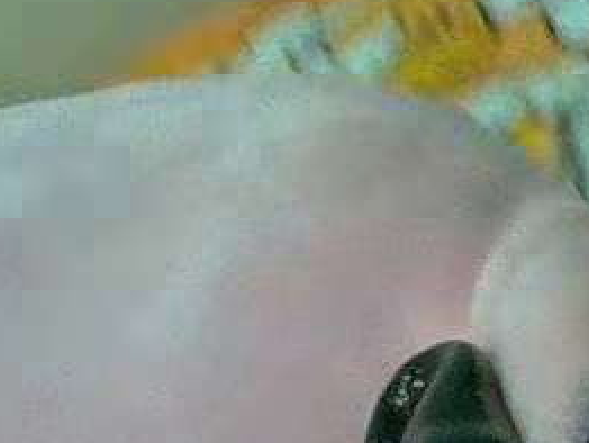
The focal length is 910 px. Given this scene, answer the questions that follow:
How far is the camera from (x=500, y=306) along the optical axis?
0.095m

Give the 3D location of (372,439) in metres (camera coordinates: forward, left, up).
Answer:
(0.094, -0.008, -0.023)

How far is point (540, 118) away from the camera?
521mm

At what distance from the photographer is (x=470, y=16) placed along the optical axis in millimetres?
751

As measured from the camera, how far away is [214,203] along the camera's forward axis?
15.1cm

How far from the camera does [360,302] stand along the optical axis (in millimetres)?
123

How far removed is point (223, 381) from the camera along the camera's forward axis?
12.5 centimetres

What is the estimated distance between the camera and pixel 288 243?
13.6 cm

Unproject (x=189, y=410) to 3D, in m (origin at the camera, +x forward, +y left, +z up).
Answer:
(0.124, 0.014, -0.026)

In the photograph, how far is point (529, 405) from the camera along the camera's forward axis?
77mm

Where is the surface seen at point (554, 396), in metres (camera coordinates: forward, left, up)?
(0.077, -0.023, -0.015)

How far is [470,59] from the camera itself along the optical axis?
2.205 ft
